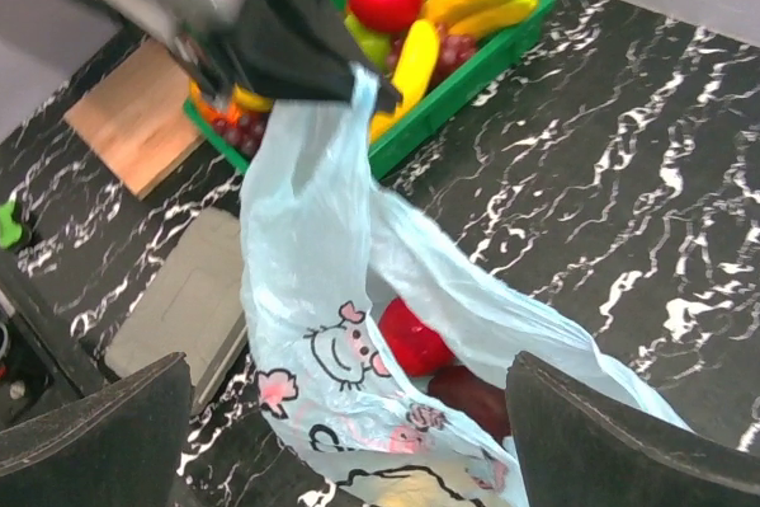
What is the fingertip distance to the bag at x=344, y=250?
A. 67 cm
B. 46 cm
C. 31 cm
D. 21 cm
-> D
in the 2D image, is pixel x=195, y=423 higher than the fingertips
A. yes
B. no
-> B
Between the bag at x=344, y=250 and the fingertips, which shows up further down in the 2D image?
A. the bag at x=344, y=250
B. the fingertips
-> B
